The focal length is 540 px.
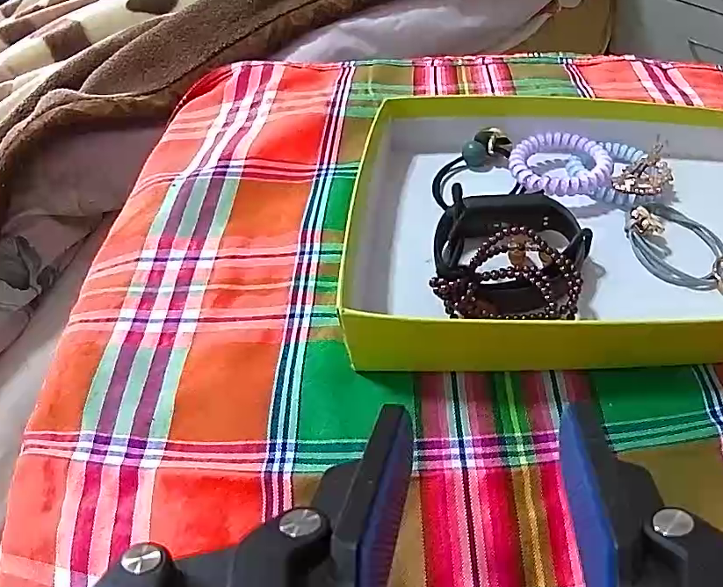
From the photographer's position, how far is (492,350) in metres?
0.181

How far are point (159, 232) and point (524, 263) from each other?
0.599 feet

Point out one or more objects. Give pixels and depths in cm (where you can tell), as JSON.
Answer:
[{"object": "green bead", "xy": [479, 155], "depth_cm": 27.0}, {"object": "gold rhinestone clip", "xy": [643, 177], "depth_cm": 23.1}, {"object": "dark beaded bracelet", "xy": [505, 283]}, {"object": "brown blanket", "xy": [79, 28], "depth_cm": 65.0}, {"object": "yellow tray", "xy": [624, 349], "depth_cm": 17.2}, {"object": "plaid cloth", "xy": [211, 344], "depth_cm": 22.0}]

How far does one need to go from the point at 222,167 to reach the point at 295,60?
0.246m

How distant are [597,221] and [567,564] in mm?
160

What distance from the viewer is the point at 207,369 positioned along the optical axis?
0.692 feet

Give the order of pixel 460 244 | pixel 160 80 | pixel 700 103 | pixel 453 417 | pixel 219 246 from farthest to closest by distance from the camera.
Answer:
pixel 160 80
pixel 700 103
pixel 219 246
pixel 460 244
pixel 453 417

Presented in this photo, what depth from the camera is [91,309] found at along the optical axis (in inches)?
9.57

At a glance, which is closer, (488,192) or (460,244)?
(460,244)

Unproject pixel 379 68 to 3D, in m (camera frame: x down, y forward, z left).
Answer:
(-0.158, 0.359, -0.007)

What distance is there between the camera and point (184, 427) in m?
0.194

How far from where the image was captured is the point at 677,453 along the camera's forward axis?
6.25 inches

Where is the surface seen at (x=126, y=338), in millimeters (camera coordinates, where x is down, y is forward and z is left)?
(20, 227, 107)

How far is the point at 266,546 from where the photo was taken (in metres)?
0.076

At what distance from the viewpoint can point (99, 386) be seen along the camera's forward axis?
0.690 ft

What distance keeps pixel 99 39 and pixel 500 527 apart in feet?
2.538

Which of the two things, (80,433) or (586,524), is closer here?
(586,524)

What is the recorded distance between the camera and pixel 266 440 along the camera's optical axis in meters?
0.187
